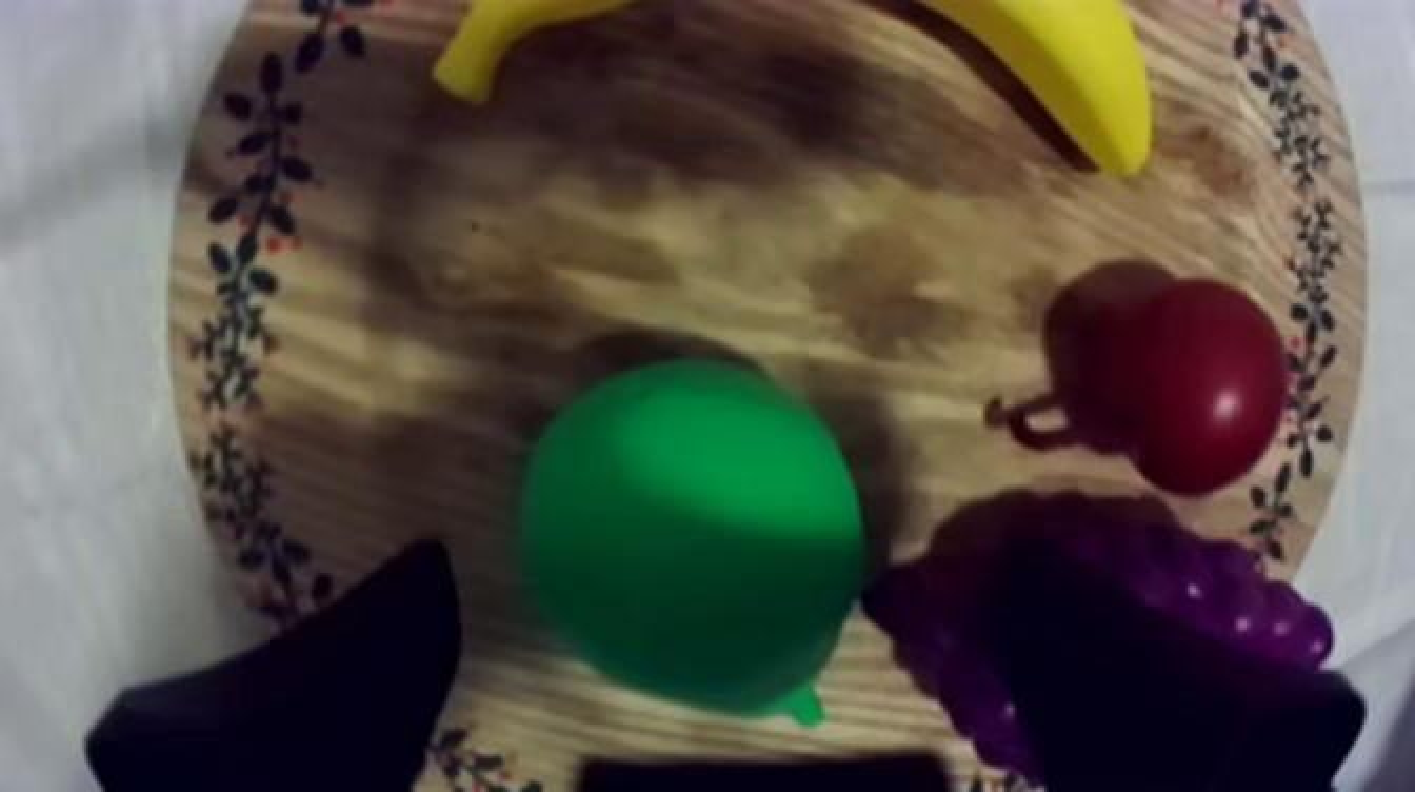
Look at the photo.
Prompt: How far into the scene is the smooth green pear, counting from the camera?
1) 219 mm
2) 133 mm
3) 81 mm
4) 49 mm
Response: 2

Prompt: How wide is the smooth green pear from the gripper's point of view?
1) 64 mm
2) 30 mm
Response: 1

